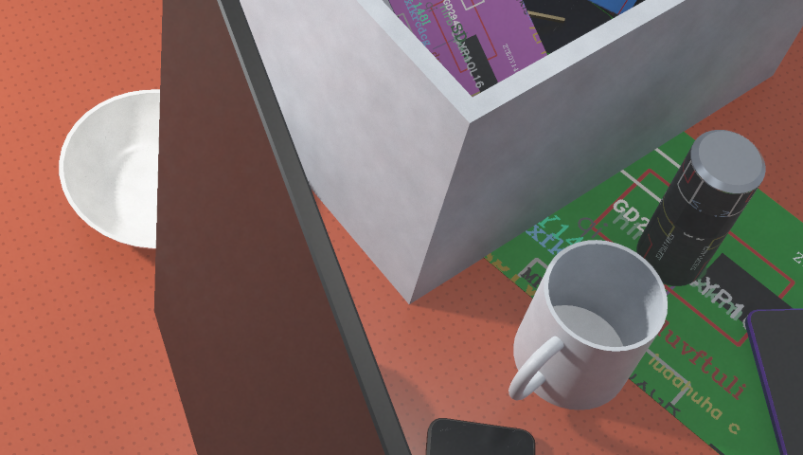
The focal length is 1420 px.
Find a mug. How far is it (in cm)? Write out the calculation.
Pixel: (597, 312)
Opposite edges: (553, 404), (627, 248)
Size in the image = √((627 - 553)² + (404 - 248)²) = 173 px
Physical size ≈ 12.1 cm
Distance from the camera = focal length · physical size / size in the image = 1420 · 12.1 / 173 = 99.3 cm
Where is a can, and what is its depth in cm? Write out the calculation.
Pixel: (701, 206)
Opposite edges: (669, 187), (730, 228)
Size in the image = √((730 - 669)² + (228 - 187)²) = 73 px
Physical size ≈ 5.1 cm
Distance from the camera = focal length · physical size / size in the image = 1420 · 5.1 / 73 = 99.2 cm
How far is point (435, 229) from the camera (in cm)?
93.9
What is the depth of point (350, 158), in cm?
98.6
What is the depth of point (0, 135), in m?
1.04
